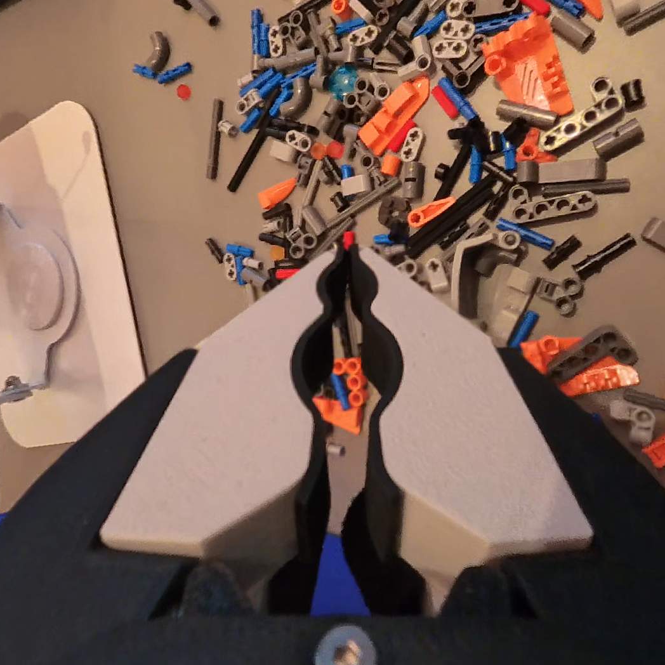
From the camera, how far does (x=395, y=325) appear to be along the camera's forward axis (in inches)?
3.98

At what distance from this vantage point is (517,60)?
20.0 centimetres

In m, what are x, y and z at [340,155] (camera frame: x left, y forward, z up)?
(-0.005, 0.247, 0.088)

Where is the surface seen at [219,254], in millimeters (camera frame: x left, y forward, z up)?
(63, 289, 45)

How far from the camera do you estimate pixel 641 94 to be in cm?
17.8

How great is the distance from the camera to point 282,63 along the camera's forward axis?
9.90 inches

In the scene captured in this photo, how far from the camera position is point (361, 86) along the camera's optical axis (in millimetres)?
234

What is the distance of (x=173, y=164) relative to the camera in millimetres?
304

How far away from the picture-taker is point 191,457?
7.6cm

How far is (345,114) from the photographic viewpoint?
24.1 centimetres

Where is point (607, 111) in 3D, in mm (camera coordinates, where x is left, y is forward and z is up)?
(-104, 183, 83)

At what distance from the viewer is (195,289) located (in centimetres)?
30.7
